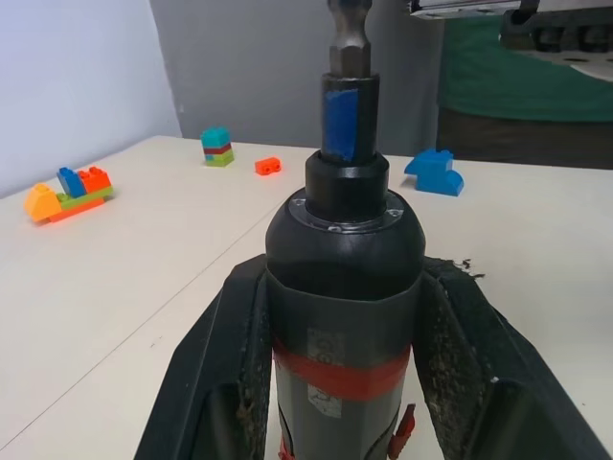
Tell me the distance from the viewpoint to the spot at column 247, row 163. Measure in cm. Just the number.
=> 57.7
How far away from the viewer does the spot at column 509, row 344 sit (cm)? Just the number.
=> 6.3
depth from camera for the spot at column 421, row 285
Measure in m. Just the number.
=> 0.080
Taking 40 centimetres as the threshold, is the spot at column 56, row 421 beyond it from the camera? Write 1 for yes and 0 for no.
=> 0
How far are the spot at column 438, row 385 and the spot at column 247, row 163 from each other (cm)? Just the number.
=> 53.3
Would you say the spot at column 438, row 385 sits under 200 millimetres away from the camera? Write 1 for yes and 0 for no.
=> 1
